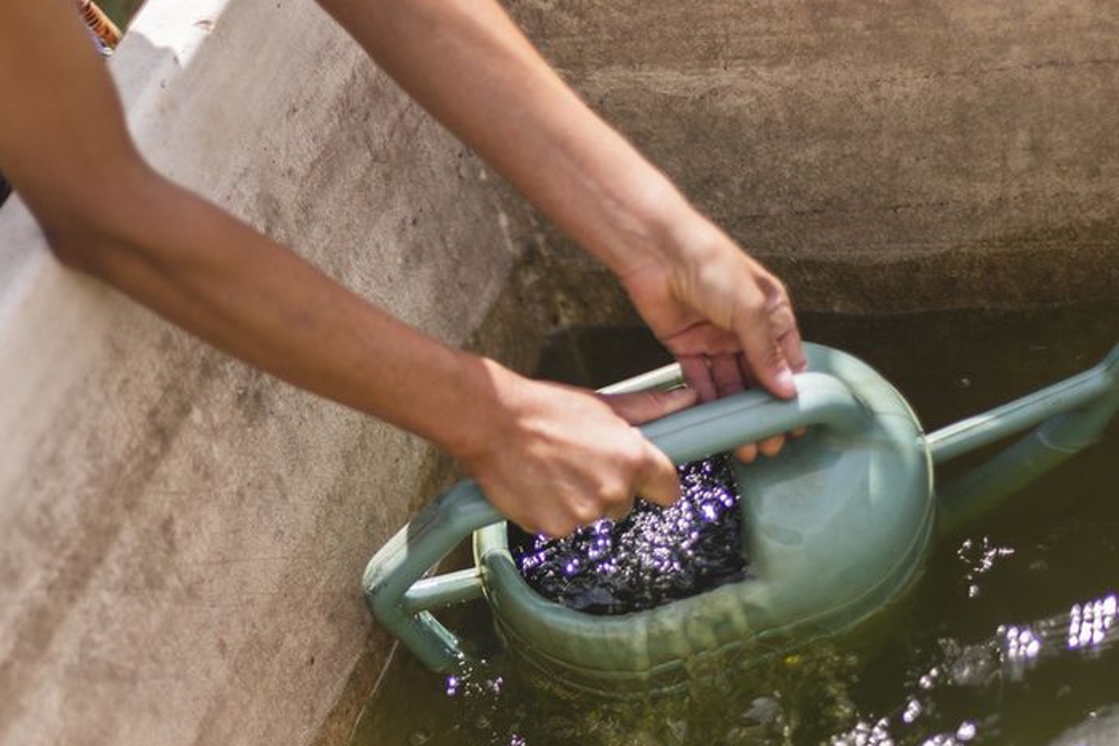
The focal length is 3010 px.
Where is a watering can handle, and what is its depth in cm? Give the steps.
Position in the image: (477, 513)
Edges: (365, 601), (831, 375)
Apparent span = √((831 − 365)² + (601 − 375)²) = 518 px
Real span ≈ 26.3 cm
Distance = focal length × real span / apparent span = 3010 × 26.3 / 518 = 152.8 cm
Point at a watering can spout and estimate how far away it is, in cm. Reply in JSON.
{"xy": [1092, 396], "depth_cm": 160.4}
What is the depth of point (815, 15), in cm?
176.8
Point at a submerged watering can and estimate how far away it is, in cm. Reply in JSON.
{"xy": [847, 477], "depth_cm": 153.6}
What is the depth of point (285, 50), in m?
1.684
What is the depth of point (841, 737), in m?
1.651
